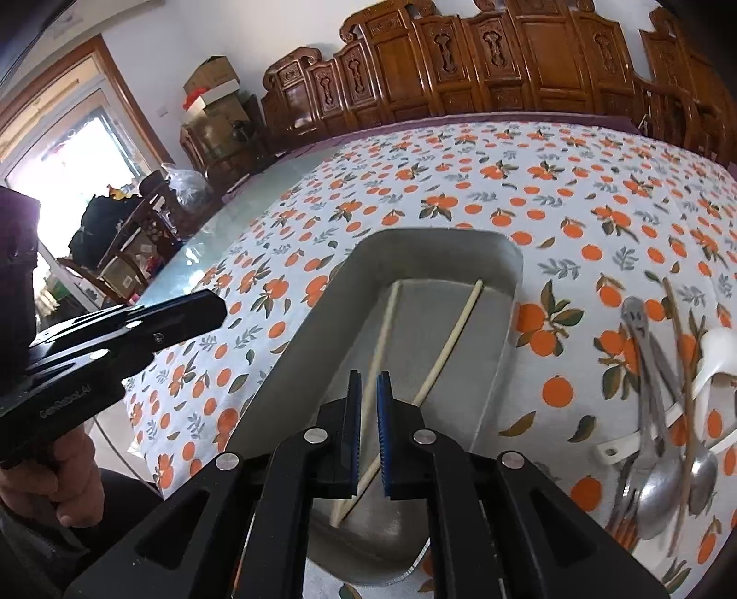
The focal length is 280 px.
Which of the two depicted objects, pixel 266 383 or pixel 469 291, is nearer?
pixel 266 383

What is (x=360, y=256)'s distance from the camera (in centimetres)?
21.5

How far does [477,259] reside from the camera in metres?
0.192

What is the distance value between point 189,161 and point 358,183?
2046 mm

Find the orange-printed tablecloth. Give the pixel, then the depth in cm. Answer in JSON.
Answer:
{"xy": [553, 194], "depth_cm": 25.2}

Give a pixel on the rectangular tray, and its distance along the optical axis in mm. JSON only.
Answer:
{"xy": [517, 277], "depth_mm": 166}

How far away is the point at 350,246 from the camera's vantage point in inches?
12.64

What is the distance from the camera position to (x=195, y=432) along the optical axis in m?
0.223

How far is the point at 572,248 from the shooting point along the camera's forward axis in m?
0.198

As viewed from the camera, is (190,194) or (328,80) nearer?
(328,80)

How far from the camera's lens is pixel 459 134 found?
1.521 feet

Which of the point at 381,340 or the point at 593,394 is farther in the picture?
the point at 381,340

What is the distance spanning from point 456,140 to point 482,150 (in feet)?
0.293

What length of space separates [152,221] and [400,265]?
4.033 feet

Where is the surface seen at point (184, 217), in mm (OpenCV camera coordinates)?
(-1085, -555, 1363)

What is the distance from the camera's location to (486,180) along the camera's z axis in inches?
12.32

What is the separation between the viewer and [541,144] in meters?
0.338

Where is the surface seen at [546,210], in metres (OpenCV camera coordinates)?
(0.187, -0.105, 0.239)

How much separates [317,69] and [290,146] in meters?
0.605
